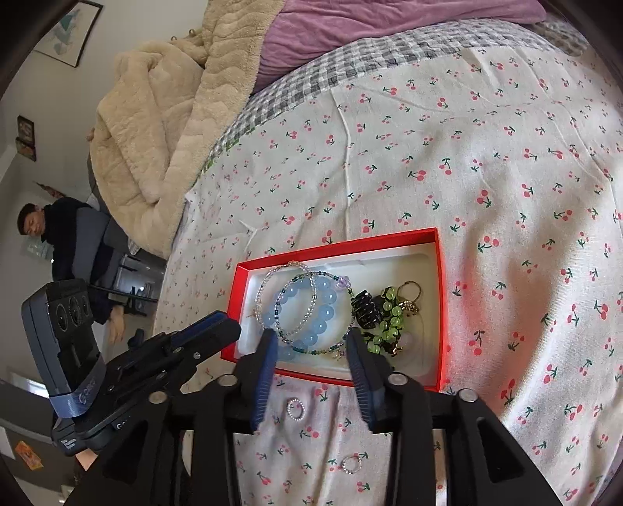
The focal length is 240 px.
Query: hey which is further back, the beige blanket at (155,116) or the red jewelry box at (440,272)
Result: the beige blanket
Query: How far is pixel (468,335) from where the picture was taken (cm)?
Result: around 14.1 cm
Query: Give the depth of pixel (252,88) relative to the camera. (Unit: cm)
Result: around 41.7 cm
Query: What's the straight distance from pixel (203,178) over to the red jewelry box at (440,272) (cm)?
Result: around 49.8 cm
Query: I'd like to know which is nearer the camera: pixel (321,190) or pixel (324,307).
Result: pixel (324,307)
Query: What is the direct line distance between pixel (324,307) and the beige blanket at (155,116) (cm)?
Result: around 76.4 cm
